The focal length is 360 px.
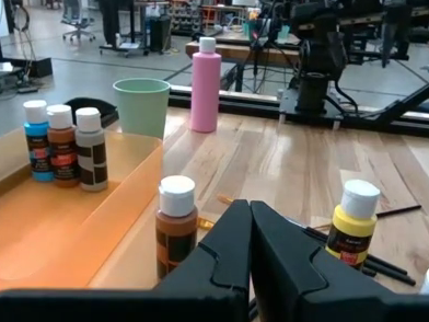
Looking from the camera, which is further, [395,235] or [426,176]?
[426,176]

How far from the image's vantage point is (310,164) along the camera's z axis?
528 mm

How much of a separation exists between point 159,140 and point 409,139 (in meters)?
0.52

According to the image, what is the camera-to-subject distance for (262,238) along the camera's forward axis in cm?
8.1

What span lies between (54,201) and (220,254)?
1.233 feet

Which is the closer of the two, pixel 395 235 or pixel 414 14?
pixel 395 235

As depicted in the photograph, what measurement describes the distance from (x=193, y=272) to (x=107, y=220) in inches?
10.14

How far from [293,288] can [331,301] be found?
0.01m

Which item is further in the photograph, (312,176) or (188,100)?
(188,100)

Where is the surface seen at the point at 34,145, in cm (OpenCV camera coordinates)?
(-22.2, -2.0, 43.7)

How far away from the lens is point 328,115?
75.1 cm

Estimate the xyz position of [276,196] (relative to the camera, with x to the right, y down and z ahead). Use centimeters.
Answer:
(7.4, 4.3, 42.8)

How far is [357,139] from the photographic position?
25.57 inches

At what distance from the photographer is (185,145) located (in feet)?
1.89

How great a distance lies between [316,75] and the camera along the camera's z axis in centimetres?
71.5

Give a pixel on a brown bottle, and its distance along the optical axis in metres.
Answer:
(178,225), 0.266 metres

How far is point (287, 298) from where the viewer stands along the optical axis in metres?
0.07

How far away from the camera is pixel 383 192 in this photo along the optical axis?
18.82 inches
